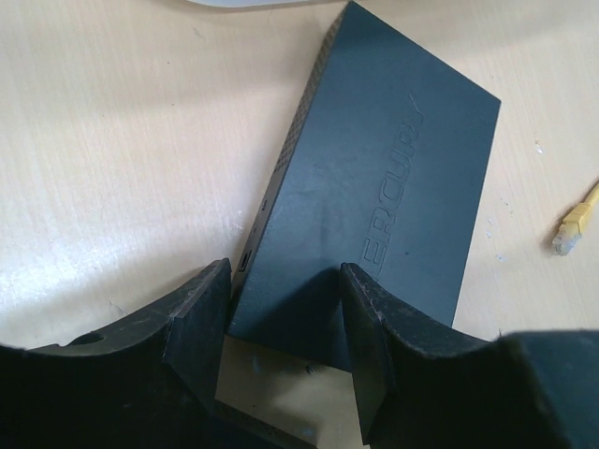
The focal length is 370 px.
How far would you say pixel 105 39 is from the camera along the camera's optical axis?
149 mm

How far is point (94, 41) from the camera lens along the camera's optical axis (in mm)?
147

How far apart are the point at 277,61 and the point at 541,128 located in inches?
7.24

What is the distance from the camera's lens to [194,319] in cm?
9.4

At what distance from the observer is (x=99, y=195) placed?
14.2 cm

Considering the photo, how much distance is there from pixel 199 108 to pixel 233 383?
4.67 inches

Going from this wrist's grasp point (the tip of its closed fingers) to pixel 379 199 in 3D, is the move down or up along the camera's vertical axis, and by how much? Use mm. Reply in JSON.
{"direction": "up", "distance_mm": 29}

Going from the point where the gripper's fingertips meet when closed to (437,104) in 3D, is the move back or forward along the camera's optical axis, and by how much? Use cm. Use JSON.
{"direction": "forward", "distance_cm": 2.4}

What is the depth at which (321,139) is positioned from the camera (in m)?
0.150

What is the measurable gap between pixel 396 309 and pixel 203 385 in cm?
5.7

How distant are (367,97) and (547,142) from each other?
15.8 centimetres

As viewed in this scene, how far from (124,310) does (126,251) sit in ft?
0.075

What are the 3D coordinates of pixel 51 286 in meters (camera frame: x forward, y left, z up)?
(0.133, 0.092, -0.021)

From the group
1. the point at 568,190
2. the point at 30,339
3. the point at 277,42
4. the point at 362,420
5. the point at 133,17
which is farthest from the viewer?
the point at 568,190

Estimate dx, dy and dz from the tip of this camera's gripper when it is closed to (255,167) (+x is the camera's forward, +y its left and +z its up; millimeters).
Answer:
(17, 15, 44)

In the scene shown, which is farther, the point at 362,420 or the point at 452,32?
the point at 452,32

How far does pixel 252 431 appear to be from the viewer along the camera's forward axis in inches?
5.62

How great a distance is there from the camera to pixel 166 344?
0.247 ft

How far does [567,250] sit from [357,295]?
0.195 m

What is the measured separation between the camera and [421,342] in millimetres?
69

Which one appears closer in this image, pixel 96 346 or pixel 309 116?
pixel 96 346

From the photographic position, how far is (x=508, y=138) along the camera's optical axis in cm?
22.9

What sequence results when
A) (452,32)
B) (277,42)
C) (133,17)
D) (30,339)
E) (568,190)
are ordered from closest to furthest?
(30,339) → (133,17) → (277,42) → (452,32) → (568,190)

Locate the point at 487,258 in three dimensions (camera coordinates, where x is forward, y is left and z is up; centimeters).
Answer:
(21.1, -10.7, -1.7)

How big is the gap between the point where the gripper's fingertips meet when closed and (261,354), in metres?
0.041

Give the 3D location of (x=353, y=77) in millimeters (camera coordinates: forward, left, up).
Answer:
(161, -23, 67)

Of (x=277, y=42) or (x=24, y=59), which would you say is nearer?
(x=24, y=59)
